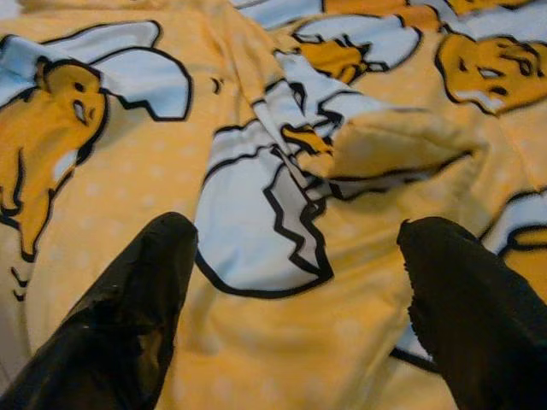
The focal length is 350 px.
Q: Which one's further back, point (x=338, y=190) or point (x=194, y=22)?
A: Point (x=194, y=22).
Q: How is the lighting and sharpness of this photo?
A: The lighting is rather dim and the image looks a little soft and grainy.
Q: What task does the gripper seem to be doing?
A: Handling or folding patterned fabric
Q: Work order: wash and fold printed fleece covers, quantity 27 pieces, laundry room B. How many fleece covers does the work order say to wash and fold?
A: The work order says to wash and fold 27 pieces.
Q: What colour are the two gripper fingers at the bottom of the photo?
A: Black
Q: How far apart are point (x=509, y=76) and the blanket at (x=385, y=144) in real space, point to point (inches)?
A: Roughly 8.0 inches.
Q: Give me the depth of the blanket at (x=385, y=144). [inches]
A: Roughly 7.0 inches.
